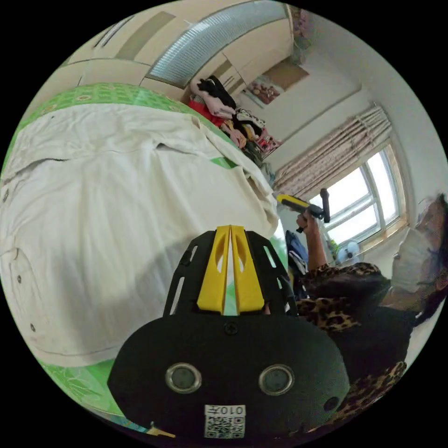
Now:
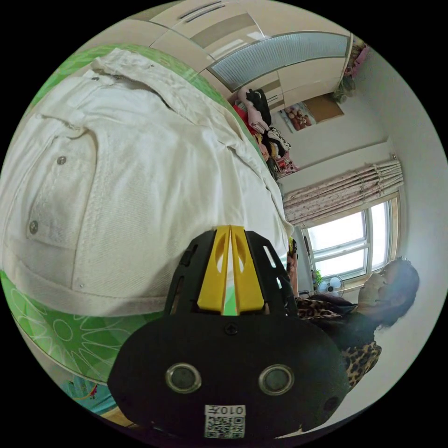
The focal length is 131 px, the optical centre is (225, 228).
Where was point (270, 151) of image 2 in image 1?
[246, 134]
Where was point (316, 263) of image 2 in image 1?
[329, 232]
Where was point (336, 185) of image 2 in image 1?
[325, 147]
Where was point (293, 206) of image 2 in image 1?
[287, 182]
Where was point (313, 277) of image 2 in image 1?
[330, 247]
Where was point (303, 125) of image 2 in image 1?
[272, 97]
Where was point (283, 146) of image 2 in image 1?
[257, 124]
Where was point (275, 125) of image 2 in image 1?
[242, 106]
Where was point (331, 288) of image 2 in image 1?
[350, 254]
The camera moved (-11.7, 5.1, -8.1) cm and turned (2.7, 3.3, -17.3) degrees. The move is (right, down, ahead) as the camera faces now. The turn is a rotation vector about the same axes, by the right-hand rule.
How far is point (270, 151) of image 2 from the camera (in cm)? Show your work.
Same point in image 1: (246, 134)
Lens distortion: too large to triangulate
Estimated depth ≈ 173.4 cm
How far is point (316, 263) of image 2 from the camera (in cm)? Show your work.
Same point in image 1: (329, 232)
Lens distortion: too large to triangulate
Estimated depth ≈ 275.6 cm
